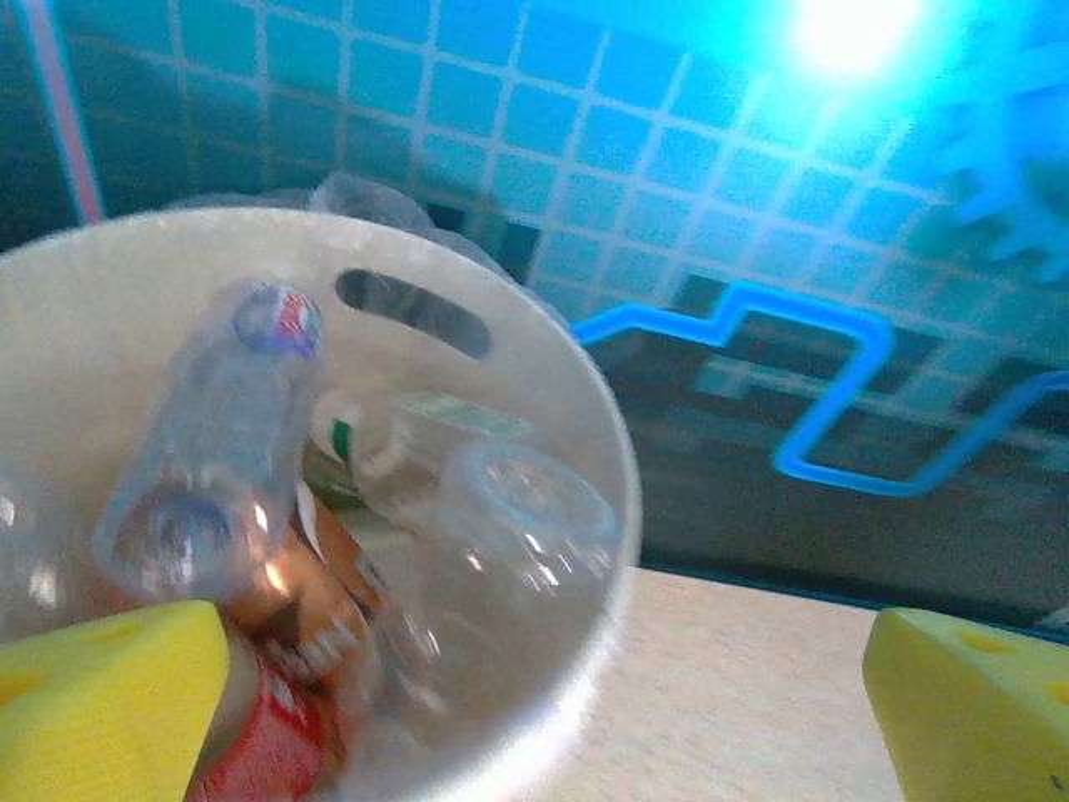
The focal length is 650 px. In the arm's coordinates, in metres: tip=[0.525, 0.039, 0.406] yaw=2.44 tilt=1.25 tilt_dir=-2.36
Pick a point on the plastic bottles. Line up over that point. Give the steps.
Plastic bottles: pixel (217, 451)
Going straight down, the gripper lands at: (446, 800)
Offset right in the picture ~ -0.089 m
Offset up in the picture ~ 0.099 m
Picture right, in the arm's axes = (cos(yaw), sin(yaw)) = (cos(2.44), sin(2.44)) = (-0.764, 0.645)
Picture up, in the arm's axes = (-sin(yaw), cos(yaw)) = (-0.645, -0.764)
Move = offset right * picture right + offset up * picture up = -0.089 * (-0.764, 0.645) + 0.099 * (-0.645, -0.764) = (0.004, -0.133) m
New position = tip + move = (0.525, 0.039) + (0.004, -0.133) = (0.529, -0.094) m
Distance to move = sqrt(0.004**2 + (-0.133)**2) = 0.133 m
Lined up before the move (within 0.02 m)? 0.133 >= 0.02, so no
